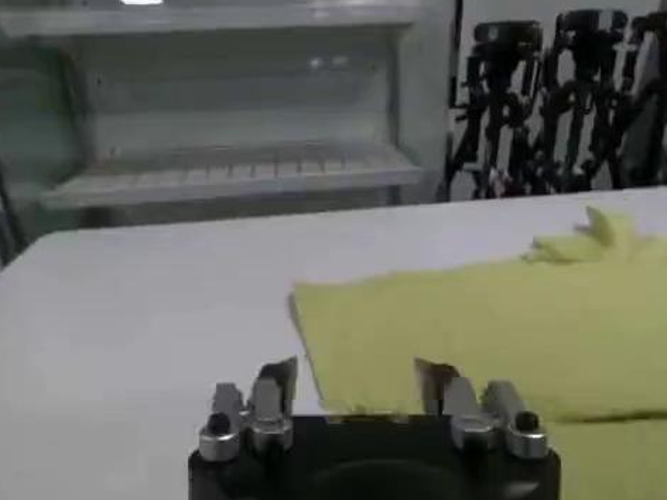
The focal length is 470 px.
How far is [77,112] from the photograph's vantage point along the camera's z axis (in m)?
1.297

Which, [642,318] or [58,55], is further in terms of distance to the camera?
[58,55]

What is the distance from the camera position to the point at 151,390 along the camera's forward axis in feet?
1.101

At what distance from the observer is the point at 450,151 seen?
103.5 centimetres

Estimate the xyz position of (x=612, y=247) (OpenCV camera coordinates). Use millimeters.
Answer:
(312, -2, 521)

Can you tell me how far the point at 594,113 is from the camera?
1.419 meters

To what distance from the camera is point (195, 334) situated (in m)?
0.403

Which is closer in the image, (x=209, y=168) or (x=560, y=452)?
(x=560, y=452)

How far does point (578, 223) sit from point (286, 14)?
2.350ft

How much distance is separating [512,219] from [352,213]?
22.0 centimetres

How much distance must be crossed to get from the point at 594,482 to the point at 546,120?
1.204 metres

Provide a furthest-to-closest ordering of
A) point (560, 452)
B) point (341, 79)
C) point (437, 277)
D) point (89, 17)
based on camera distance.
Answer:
point (341, 79) → point (89, 17) → point (437, 277) → point (560, 452)

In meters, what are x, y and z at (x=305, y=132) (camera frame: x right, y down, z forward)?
(-0.084, -0.360, 1.433)

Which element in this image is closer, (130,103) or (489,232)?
(489,232)

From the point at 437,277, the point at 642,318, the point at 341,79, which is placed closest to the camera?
the point at 642,318

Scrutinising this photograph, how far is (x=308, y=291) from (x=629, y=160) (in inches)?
58.60

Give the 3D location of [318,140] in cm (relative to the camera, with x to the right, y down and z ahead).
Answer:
(-4.6, -33.6, 144.2)

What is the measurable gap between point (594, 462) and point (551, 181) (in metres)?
1.223

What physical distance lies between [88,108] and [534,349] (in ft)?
4.487

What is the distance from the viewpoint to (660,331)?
0.383m

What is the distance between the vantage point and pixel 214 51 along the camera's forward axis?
1.315 meters

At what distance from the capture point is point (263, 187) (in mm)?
1088

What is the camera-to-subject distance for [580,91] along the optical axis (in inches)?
51.18
